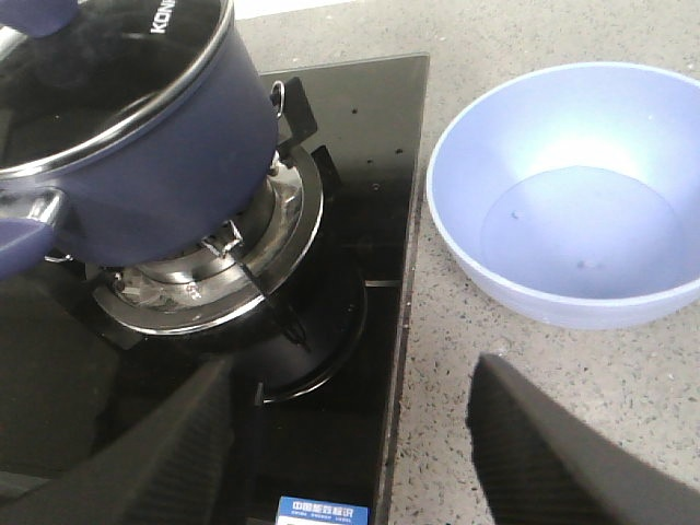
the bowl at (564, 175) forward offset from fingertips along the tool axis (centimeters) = 23
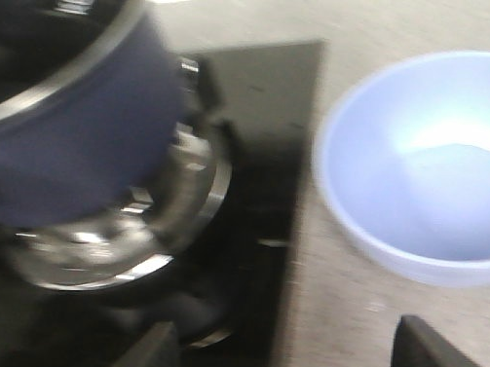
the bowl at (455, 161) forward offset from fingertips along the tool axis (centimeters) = 22
